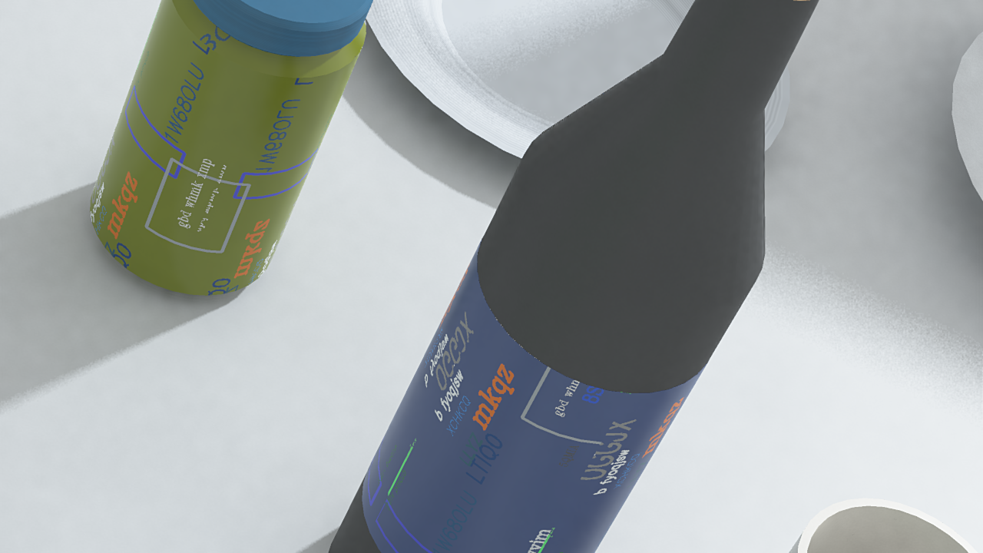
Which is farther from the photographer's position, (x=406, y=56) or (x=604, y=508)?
(x=406, y=56)

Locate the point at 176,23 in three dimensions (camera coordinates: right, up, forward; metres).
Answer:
(-0.102, 0.082, 0.962)

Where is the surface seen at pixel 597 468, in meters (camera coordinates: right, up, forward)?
(0.031, -0.057, 0.883)

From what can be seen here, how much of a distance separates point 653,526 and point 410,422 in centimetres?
15.7

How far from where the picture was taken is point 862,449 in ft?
3.608

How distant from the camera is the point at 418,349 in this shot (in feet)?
3.466

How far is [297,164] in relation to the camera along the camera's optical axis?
998 mm

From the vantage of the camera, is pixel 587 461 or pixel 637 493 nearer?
pixel 587 461

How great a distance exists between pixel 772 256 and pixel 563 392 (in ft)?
1.031

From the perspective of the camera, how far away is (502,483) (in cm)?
88.7

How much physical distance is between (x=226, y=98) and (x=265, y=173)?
3.7 cm

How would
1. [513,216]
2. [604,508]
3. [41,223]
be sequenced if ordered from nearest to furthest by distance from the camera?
[513,216] < [604,508] < [41,223]

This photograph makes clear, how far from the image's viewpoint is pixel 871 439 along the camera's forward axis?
43.50 inches

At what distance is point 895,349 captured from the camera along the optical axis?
114.4cm

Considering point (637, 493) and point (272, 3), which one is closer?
point (272, 3)

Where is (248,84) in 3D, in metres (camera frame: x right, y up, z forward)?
(-0.078, 0.062, 0.959)

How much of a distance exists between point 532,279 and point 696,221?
0.052m

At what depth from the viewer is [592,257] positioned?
828 mm

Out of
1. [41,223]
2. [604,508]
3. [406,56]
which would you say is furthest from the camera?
[406,56]

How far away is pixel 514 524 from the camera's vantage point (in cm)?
89.8

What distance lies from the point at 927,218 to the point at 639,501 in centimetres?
22.9

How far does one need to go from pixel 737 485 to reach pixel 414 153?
0.586 ft

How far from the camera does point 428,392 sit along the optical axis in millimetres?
898
